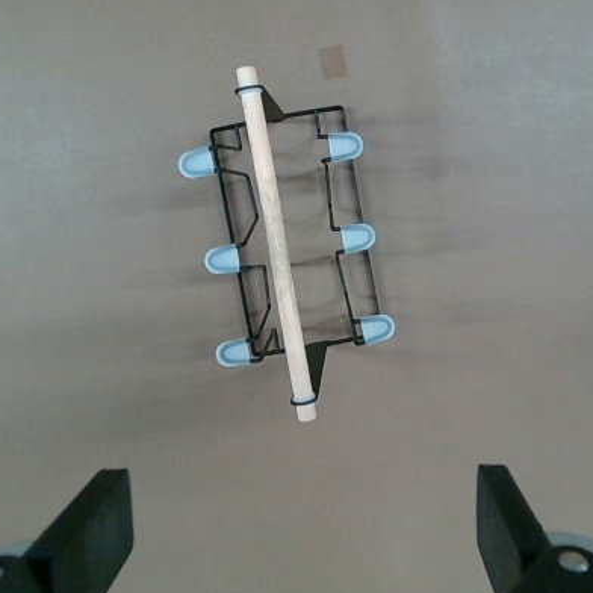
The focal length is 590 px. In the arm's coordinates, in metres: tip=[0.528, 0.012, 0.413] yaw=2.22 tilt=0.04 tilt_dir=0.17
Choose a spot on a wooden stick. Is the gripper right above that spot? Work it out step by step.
Wooden stick: pixel (303, 394)
Spot straight below the gripper: (342, 264)
Offset right in the picture ~ -0.025 m
Offset up in the picture ~ -0.066 m
Picture right, in the arm's axes = (cos(yaw), sin(yaw)) = (cos(2.22), sin(2.22)) = (-0.605, 0.797)
Picture up, in the arm's axes = (-sin(yaw), cos(yaw)) = (-0.797, -0.605)
Move = offset right * picture right + offset up * picture up = -0.025 * (-0.605, 0.797) + (-0.066) * (-0.797, -0.605) = (0.068, 0.020) m
Goal = tip + move = (0.528, 0.012) + (0.068, 0.020) = (0.596, 0.032) m
Distance to move = sqrt(0.068**2 + 0.020**2) = 0.071 m
Lined up (within 0.02 m)? 0.071 >= 0.02, so no
